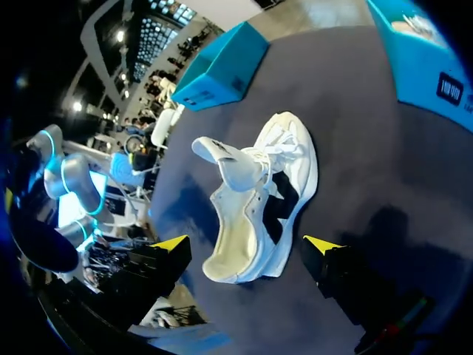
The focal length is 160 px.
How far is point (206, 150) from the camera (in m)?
0.150
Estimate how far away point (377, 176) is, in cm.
16.5
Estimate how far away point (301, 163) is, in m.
0.210
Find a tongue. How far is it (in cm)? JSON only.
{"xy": [222, 166], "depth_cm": 13.2}
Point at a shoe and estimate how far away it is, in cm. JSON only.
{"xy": [259, 200], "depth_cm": 17.7}
